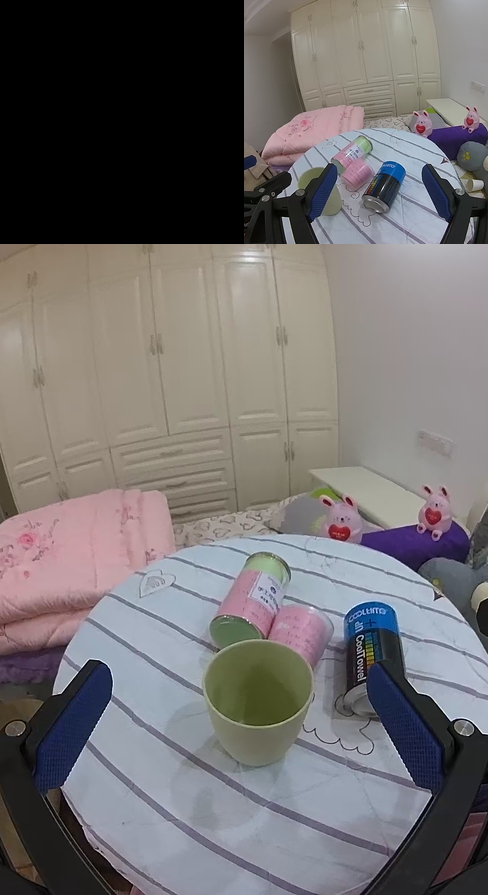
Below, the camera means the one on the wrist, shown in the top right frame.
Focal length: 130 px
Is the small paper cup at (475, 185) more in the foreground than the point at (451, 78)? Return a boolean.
true
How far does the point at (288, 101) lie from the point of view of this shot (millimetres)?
3028 mm.
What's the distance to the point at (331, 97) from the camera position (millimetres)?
Looks like 2170 mm.
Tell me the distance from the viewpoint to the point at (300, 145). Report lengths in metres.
The camera is 0.953 m from the point at (300, 145).
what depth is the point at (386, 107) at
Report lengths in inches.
About 84.8 in from the camera.
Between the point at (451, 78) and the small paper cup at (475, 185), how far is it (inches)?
60.2 in or so.
